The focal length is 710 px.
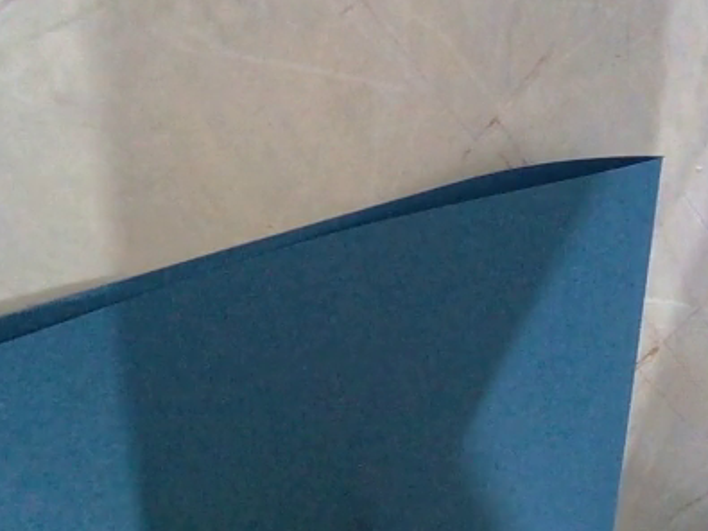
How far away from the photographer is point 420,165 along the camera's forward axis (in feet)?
0.262

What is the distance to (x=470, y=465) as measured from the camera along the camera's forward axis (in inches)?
3.76

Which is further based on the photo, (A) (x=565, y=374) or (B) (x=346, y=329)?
(A) (x=565, y=374)

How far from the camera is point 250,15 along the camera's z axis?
2.55 inches

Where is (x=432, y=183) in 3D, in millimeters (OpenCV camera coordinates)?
(9, -9, 82)

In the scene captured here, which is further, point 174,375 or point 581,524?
point 581,524

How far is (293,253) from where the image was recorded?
7.2 cm

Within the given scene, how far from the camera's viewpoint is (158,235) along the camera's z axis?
64 millimetres

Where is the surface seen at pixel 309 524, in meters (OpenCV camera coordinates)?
(-0.005, 0.031, 0.082)

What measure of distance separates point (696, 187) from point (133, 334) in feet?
0.304

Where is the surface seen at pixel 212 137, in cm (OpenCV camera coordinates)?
(-1.3, -1.2, 6.5)

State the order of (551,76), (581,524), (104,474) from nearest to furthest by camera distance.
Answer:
(104,474), (551,76), (581,524)

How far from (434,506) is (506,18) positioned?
0.062m

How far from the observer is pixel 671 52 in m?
0.102

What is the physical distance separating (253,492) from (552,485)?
54 mm

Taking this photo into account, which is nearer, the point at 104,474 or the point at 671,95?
the point at 104,474

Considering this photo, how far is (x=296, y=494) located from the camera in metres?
0.079

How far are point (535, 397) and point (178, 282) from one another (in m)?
0.057

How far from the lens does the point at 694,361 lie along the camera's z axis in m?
0.129

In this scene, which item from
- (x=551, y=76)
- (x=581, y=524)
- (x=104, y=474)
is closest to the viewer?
(x=104, y=474)

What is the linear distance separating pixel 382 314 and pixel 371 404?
1.1 cm

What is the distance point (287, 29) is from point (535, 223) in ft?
0.136

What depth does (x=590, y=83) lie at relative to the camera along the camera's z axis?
93mm
